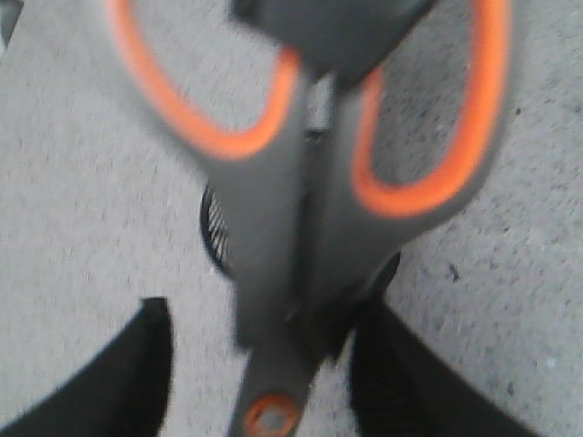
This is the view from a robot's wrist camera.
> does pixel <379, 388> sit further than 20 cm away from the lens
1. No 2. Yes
1
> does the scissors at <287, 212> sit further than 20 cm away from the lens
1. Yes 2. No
2
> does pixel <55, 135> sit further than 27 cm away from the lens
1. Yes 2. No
1
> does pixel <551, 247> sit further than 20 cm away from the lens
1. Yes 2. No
1
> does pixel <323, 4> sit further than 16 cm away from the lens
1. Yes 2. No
2
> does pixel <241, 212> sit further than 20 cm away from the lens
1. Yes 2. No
2
